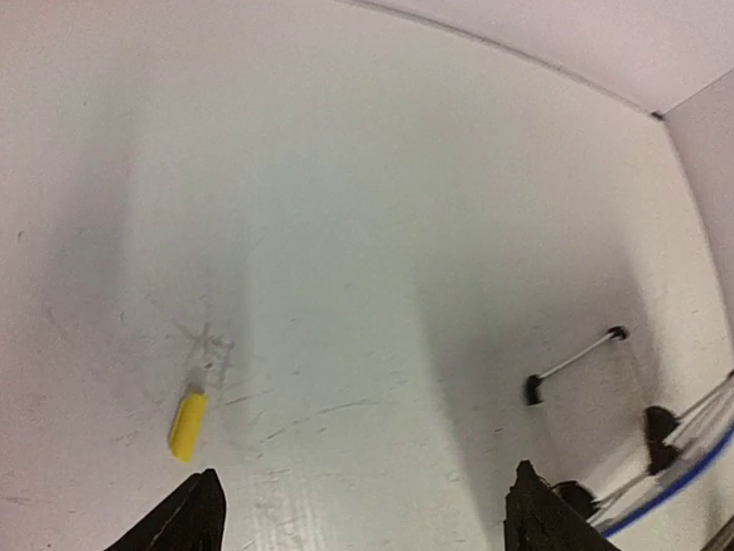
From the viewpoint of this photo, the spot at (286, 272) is 28.8 centimeters away.
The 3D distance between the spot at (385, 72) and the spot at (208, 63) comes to 16.9 centimeters.
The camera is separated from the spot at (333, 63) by 36.7 centimeters.
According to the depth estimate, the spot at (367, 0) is 43.1 centimeters from the camera.
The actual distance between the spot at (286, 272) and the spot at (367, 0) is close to 35.3 centimeters.
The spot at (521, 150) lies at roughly 43.1 centimeters from the camera.
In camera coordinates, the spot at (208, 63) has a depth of 31.7 centimeters.
